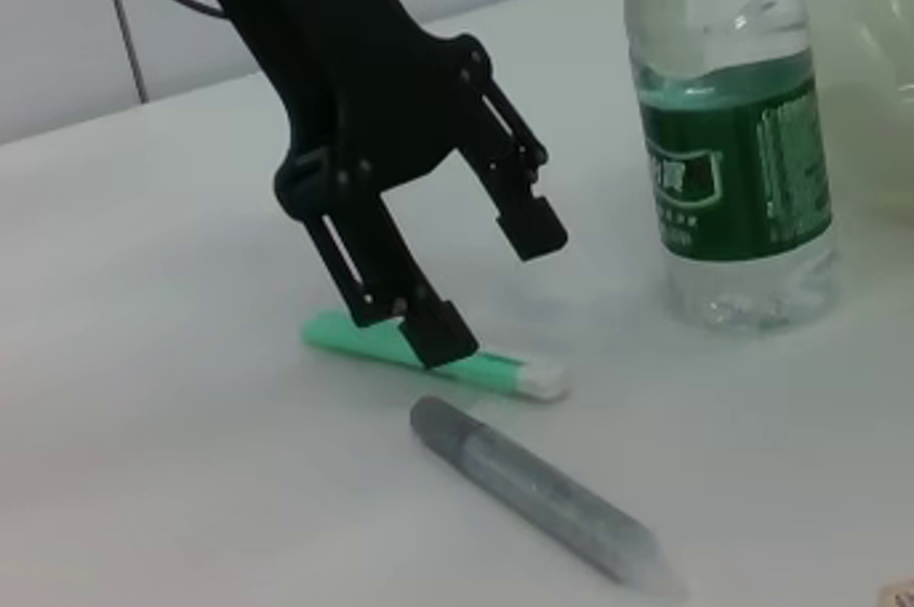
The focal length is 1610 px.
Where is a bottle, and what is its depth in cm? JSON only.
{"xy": [715, 9], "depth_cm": 51.5}
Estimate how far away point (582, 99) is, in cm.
82.9
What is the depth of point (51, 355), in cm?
62.3
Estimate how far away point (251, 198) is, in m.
0.761
